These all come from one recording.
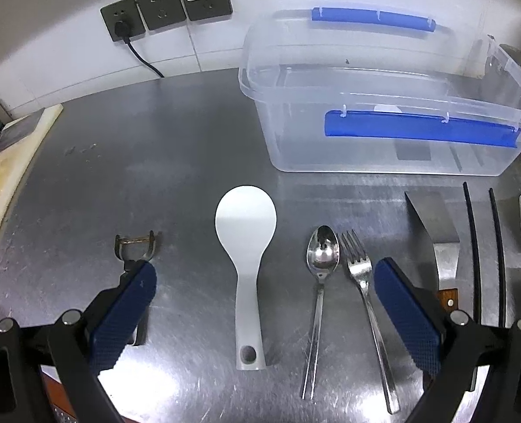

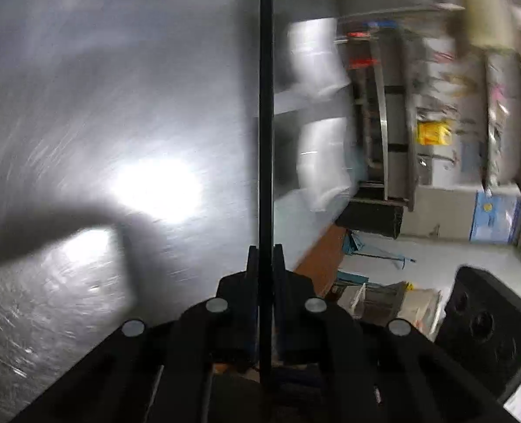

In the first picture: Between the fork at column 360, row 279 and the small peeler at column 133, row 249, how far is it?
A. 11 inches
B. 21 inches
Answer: A.
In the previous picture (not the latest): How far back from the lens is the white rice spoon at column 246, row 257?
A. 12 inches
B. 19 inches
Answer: A.
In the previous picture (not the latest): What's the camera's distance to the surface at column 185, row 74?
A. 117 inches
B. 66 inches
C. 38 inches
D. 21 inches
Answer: D.
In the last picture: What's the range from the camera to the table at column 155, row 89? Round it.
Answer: 6 inches
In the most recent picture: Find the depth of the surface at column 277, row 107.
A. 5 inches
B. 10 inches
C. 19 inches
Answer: B.
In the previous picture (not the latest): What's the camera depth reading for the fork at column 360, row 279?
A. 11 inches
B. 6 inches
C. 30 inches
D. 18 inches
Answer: A.
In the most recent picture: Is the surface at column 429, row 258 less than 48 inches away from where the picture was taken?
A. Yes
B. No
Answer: B.
